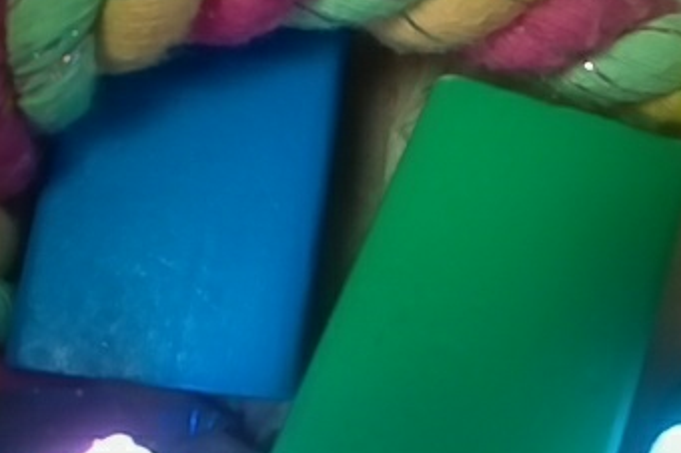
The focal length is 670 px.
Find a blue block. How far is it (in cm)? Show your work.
Position in the image: (171, 249)
Edges: (48, 180), (321, 222)
Span in the image = sqrt((321 - 48)^2 + (222 - 180)^2) = 276 px
True span: about 3.2 cm
Depth = focal length * true span / span in the image = 670 * 3.2 / 276 = 7.8 cm
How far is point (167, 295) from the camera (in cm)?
7.3
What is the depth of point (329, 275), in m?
0.089
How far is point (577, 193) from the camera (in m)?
0.073
